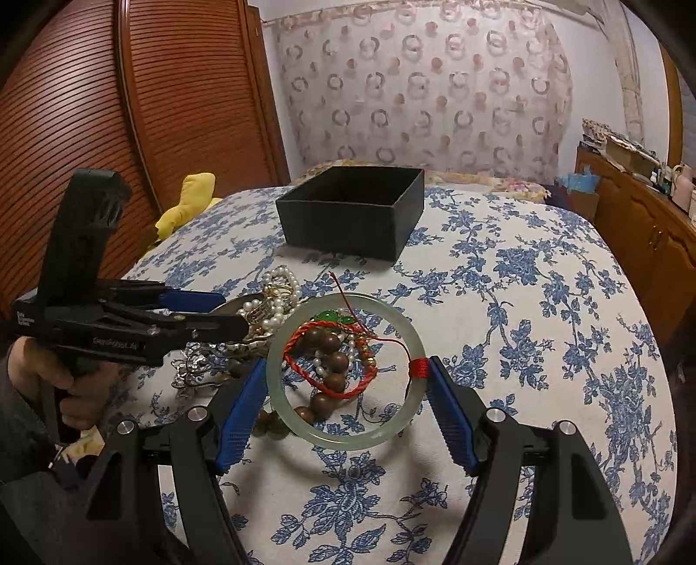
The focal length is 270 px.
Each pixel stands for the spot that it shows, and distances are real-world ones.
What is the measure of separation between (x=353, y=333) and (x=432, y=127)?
6.805ft

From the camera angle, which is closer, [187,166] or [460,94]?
[187,166]

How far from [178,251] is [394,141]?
1989 mm

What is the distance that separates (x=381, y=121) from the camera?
1775 millimetres

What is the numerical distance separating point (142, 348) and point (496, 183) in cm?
143.9

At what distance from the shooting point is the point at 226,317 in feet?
0.521

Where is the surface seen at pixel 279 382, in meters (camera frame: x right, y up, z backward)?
(-0.030, -0.040, -0.112)

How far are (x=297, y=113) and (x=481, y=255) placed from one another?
2.324 metres

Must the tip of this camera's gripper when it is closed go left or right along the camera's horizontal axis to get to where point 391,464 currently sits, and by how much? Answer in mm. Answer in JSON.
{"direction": "right", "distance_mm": 22}

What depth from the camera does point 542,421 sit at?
11.3 cm

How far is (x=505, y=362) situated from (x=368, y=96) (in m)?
2.179

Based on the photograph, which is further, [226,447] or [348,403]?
[348,403]

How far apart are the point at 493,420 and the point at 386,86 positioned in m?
2.205

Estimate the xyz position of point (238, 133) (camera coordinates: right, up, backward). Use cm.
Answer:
(-50.8, 75.1, -102.5)

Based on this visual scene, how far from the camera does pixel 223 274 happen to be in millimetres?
275

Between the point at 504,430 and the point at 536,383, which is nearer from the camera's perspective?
the point at 504,430

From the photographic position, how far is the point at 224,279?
0.879 feet

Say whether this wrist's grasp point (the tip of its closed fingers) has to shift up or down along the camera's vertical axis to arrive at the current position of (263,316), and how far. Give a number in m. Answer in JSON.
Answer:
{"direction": "up", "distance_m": 0.020}

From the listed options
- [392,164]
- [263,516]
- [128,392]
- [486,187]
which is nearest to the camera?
[263,516]

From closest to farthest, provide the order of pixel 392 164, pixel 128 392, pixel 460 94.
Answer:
pixel 128 392
pixel 460 94
pixel 392 164

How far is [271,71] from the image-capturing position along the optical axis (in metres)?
1.618

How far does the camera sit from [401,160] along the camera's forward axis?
76.58 inches

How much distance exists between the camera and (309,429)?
0.111 meters

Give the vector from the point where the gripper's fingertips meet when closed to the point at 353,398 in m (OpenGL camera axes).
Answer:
(0.003, -0.026, -0.022)

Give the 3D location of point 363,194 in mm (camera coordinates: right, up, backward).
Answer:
(23, 133, -343)

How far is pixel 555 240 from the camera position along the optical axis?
244 mm

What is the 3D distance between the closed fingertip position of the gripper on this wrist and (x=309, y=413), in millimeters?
38
